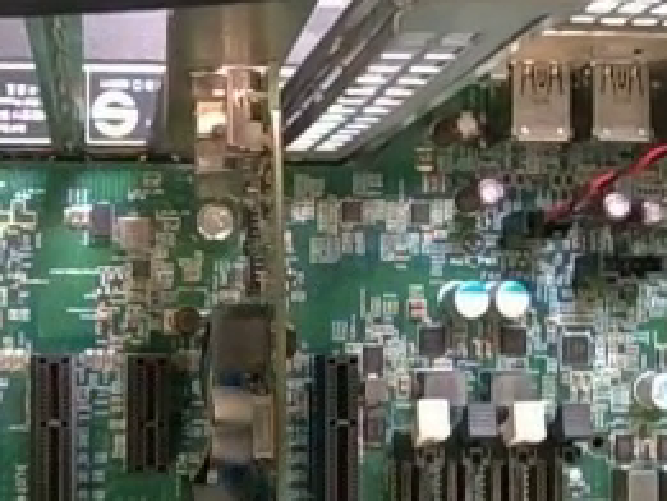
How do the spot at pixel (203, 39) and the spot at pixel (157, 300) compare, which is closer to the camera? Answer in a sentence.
The spot at pixel (203, 39) and the spot at pixel (157, 300) differ in depth, and the closer of them is the spot at pixel (203, 39).
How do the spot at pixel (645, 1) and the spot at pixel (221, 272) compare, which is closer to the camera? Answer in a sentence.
The spot at pixel (645, 1) and the spot at pixel (221, 272) differ in depth, and the closer of them is the spot at pixel (645, 1).
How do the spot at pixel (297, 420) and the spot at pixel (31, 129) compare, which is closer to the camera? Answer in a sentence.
The spot at pixel (297, 420) and the spot at pixel (31, 129) differ in depth, and the closer of them is the spot at pixel (31, 129).
